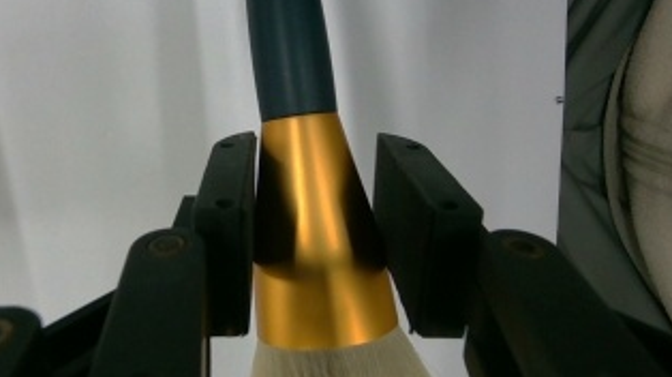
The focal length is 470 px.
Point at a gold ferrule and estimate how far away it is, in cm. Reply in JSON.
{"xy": [311, 228], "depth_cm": 7.8}
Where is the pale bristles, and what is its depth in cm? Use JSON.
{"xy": [332, 365], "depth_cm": 7.3}
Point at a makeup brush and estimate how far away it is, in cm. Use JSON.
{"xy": [292, 56], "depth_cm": 8.3}
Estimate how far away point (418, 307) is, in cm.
7.3
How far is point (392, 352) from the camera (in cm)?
7.5
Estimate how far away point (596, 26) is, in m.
0.22
